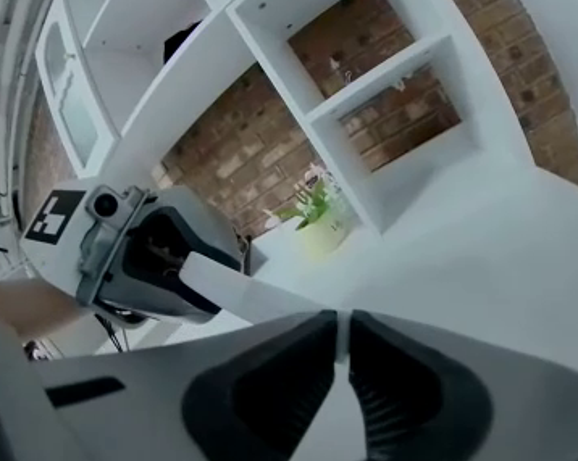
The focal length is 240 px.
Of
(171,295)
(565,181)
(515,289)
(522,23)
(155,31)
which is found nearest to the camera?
(171,295)

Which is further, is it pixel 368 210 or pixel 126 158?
pixel 126 158

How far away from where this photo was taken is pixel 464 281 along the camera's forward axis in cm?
21.9

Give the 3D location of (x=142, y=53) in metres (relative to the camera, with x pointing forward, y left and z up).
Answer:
(0.652, 0.515, 0.552)

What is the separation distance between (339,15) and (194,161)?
68.4 cm

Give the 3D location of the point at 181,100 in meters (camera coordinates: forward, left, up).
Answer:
(0.559, 0.284, 0.315)

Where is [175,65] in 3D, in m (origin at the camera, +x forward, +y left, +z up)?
(0.410, 0.240, 0.313)

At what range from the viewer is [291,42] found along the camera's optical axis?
0.559m

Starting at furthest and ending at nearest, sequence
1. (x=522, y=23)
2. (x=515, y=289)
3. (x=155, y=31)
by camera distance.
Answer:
(x=155, y=31), (x=522, y=23), (x=515, y=289)

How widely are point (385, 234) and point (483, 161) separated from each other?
9.67 inches

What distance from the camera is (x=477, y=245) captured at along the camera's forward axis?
0.241 m

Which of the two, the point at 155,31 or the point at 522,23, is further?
the point at 155,31

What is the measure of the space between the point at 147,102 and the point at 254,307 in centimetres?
56.4

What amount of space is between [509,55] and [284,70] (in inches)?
22.36

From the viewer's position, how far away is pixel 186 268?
127 millimetres

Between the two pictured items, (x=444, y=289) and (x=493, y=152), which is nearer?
(x=444, y=289)

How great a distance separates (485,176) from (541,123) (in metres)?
0.372

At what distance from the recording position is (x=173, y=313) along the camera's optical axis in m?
0.129

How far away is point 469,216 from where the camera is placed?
0.292 m

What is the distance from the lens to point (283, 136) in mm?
699

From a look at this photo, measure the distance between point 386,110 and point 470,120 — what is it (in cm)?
23.5

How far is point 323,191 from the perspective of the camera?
1.654 ft

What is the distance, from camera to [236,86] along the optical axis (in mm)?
679
